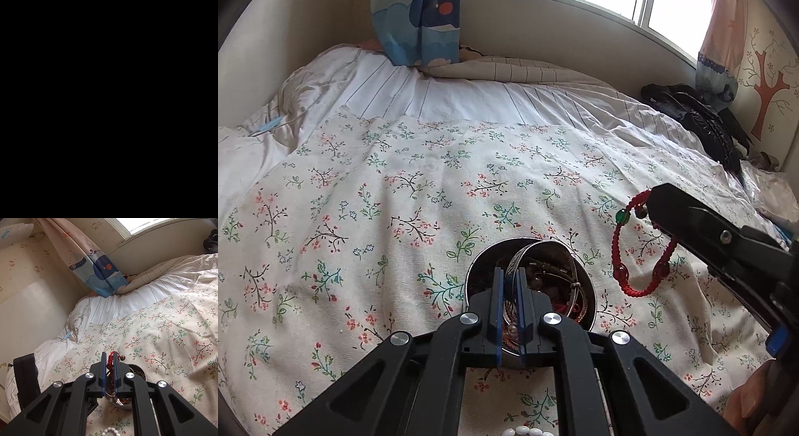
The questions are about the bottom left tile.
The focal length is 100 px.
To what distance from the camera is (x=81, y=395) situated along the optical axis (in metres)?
0.055

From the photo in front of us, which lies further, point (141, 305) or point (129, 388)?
point (141, 305)

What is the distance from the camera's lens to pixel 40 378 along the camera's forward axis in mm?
332

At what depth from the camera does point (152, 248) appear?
0.667m

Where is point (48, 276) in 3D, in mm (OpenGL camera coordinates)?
(-655, 551, -889)

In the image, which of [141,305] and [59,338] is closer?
[141,305]

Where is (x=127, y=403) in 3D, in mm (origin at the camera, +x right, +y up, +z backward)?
(33, -136, -145)

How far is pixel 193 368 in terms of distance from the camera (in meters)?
0.136

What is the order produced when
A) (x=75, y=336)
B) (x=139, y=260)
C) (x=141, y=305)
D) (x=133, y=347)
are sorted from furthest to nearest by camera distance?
(x=139, y=260)
(x=75, y=336)
(x=141, y=305)
(x=133, y=347)

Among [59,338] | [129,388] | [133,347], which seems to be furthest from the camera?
[59,338]

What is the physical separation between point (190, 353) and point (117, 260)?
1009 mm

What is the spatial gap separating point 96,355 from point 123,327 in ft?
0.591

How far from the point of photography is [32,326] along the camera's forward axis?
0.673 metres

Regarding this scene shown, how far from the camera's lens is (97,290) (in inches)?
34.17

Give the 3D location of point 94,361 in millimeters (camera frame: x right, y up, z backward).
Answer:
(-55, -131, -374)

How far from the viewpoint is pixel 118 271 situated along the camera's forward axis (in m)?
0.809

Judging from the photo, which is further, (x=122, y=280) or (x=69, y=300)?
(x=69, y=300)

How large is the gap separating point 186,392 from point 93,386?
0.573 feet

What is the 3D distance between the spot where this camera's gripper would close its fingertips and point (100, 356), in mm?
281

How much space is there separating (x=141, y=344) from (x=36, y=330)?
794 mm

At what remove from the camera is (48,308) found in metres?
0.822

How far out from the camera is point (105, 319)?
2.161 ft

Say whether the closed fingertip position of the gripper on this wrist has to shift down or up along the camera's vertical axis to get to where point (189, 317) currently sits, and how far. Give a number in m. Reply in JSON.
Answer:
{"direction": "up", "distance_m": 0.071}

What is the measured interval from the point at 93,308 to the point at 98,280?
288 mm

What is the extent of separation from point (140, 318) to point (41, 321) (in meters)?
0.775

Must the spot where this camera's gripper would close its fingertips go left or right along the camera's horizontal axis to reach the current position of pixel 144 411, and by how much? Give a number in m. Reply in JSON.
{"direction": "right", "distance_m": 0.018}

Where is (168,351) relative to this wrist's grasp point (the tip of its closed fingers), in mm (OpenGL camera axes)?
(143, -18, -86)
